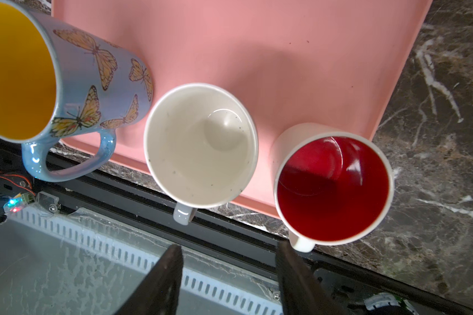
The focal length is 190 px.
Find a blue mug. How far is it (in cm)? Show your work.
Position in the image: (62, 82)
Opposite edges: (19, 142), (71, 25)
Size in pixels = sqrt((71 - 19)**2 + (142 - 25)**2) = 128 px
True size ~ 8.7 cm
Distance from the camera = focal length * true size / size in pixels = 190 * 8.7 / 128 = 12.9 cm
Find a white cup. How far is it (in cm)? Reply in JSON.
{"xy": [218, 150], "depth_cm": 23.0}
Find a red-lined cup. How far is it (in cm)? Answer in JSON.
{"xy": [331, 170], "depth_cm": 21.2}
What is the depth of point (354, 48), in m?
0.188
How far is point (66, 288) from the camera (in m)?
0.320
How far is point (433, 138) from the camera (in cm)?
19.7
